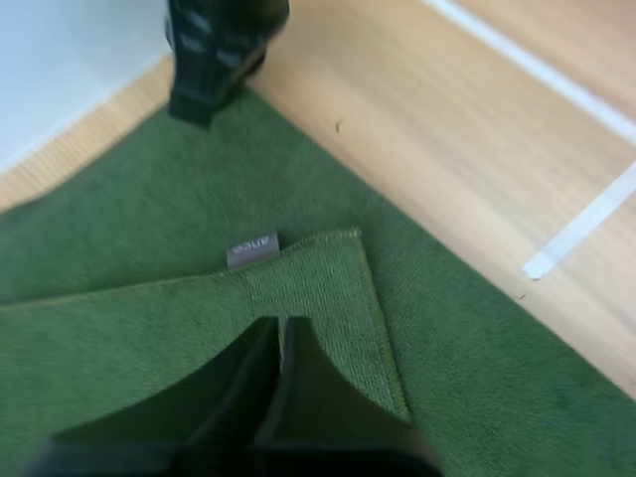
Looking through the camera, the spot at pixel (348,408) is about 6.6 cm away.
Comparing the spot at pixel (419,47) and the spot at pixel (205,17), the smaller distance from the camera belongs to the spot at pixel (205,17).
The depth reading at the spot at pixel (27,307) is 24.4 cm.
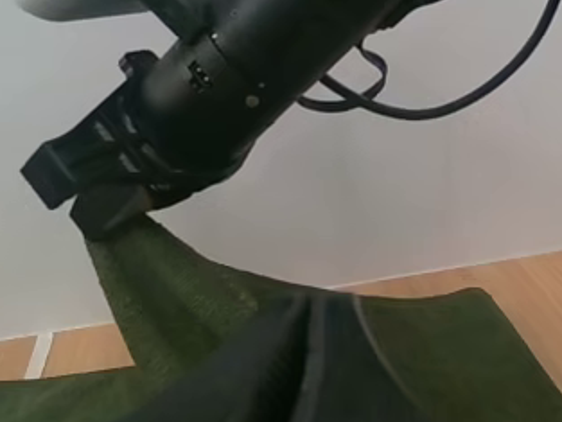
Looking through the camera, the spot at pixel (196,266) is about 34.9 cm away.
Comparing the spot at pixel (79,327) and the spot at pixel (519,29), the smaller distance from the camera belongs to the spot at pixel (519,29).
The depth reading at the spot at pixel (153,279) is 35.0 cm.
